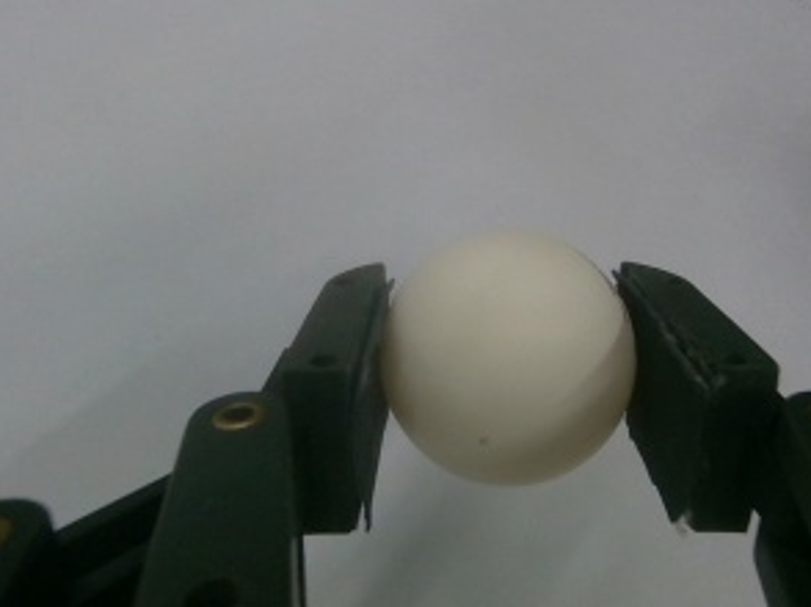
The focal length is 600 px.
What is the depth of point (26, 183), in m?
0.181
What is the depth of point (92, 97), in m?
0.207
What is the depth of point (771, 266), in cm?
22.5
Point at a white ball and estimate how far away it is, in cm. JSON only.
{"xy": [506, 337], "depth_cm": 6.8}
